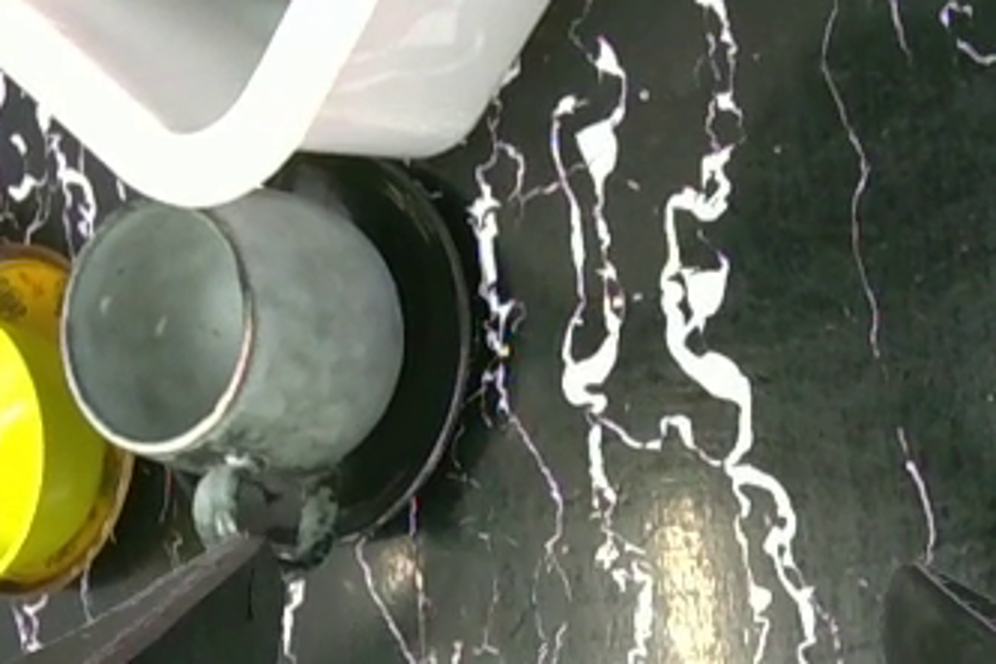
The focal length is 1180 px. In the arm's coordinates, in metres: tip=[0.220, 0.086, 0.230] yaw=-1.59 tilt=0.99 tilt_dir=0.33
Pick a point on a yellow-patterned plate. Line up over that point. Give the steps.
Yellow-patterned plate: pixel (10, 282)
Where the gripper would land: (924, 527)
Error right in the picture: about -0.380 m
Error up in the picture: about 0.102 m
Picture right, in the arm's axes = (cos(yaw), sin(yaw)) = (cos(-1.59), sin(-1.59)) = (-0.019, -1.000)
Picture up, in the arm's axes = (-sin(yaw), cos(yaw)) = (1.000, -0.019)
Move = error right * picture right + error up * picture up = -0.380 * (-0.019, -1.000) + 0.102 * (1.000, -0.019) = (0.109, 0.378) m
Goal = tip + move = (0.220, 0.086) + (0.109, 0.378) = (0.329, 0.464) m
Distance to move = sqrt(0.109^2 + 0.378^2) = 0.393 m
Lined up to begin with (within 0.02 m)? 0.393 >= 0.02, so no
